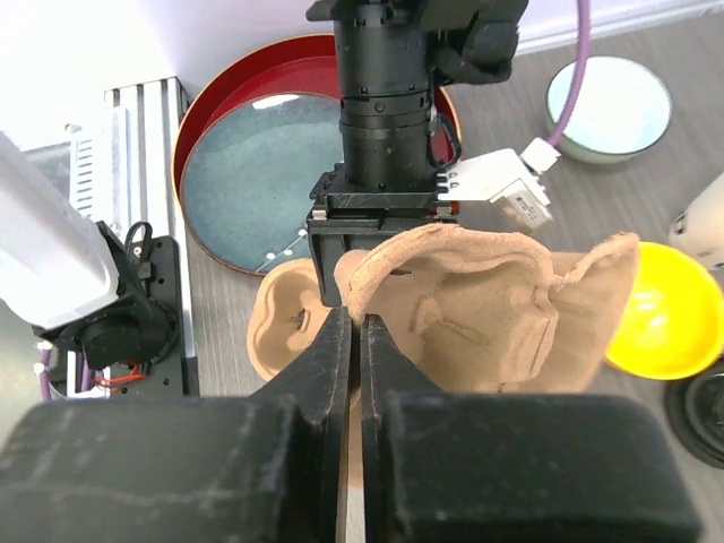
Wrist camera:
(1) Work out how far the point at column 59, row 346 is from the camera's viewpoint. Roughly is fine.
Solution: It's about 303 mm away.
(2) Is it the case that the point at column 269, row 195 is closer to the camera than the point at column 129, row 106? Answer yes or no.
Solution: Yes.
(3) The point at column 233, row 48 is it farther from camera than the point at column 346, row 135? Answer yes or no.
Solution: Yes.
